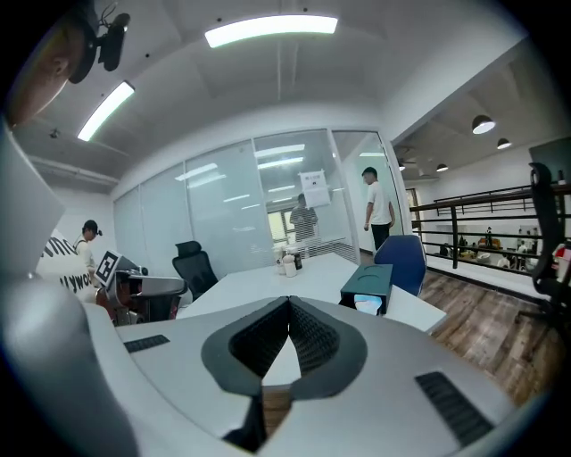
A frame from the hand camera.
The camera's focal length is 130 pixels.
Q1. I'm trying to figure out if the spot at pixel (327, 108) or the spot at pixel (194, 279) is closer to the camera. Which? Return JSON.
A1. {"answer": "spot at pixel (194, 279)"}

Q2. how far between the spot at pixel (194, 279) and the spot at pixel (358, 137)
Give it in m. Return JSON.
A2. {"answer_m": 3.01}

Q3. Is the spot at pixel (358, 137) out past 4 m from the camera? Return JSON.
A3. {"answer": false}

